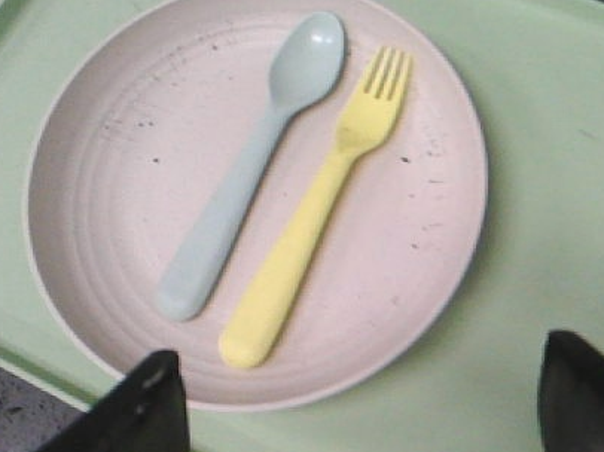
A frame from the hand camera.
Test item: indicate whether the pale blue utensil located at 308,63 is located left or right of the gripper.
Left

I'm aiming for the plate located at 146,127: left or right from here?
Left

The yellow fork located at 365,124: nearer than 19 inches to the end effector's fingertips? Reply YES or NO.
YES

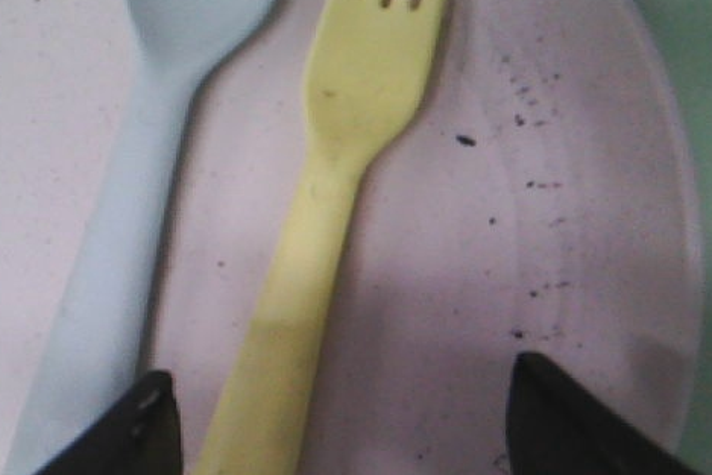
Test item: indicate whether the plate located at 526,220 is located left or right of the gripper.
Right

The yellow fork located at 369,61: nearer than 5.1 inches to the end effector's fingertips? Reply YES or NO.
YES

